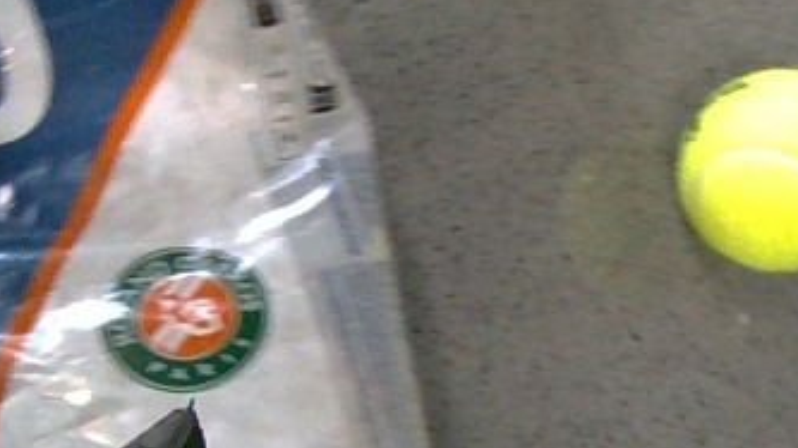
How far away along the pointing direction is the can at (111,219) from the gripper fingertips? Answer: approximately 7.5 cm
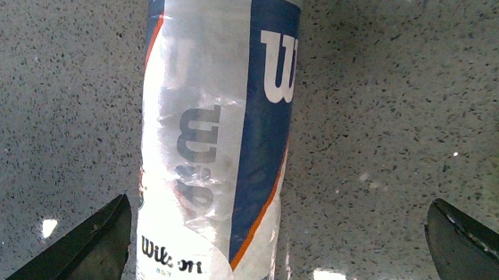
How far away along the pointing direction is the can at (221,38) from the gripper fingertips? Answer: approximately 5.8 cm
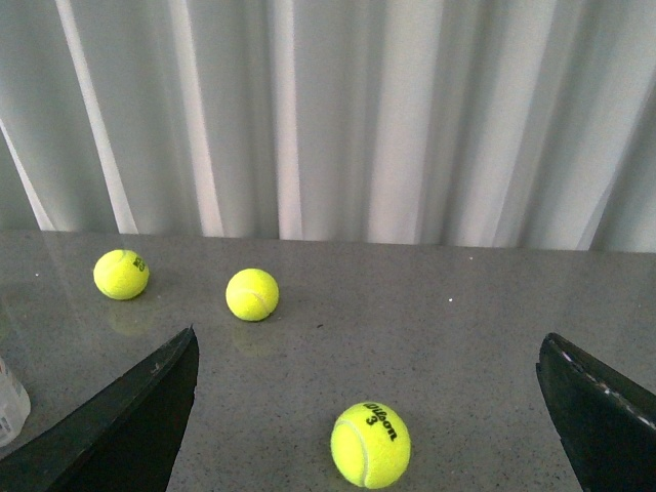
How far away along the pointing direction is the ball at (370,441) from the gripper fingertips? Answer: approximately 12.8 cm
